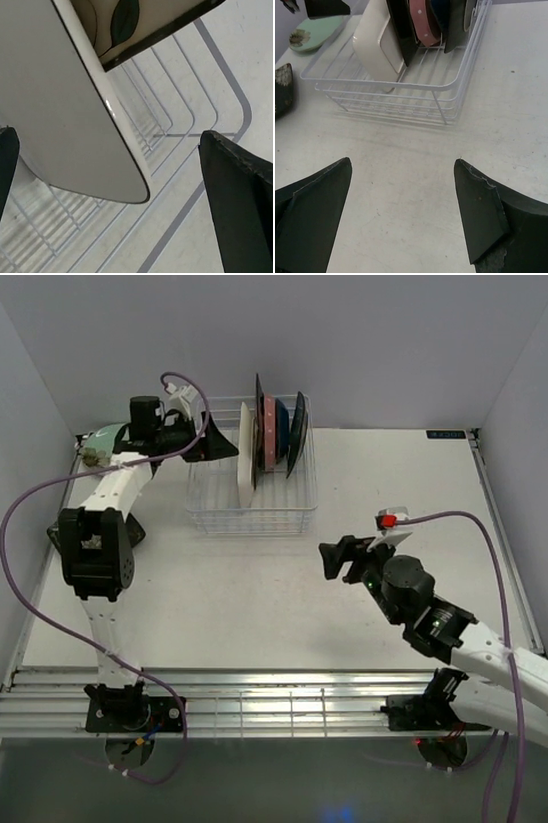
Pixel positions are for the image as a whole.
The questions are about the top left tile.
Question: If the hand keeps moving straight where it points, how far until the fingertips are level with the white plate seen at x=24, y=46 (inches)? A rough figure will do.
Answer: 3 in

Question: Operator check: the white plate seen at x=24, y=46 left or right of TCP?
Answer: left

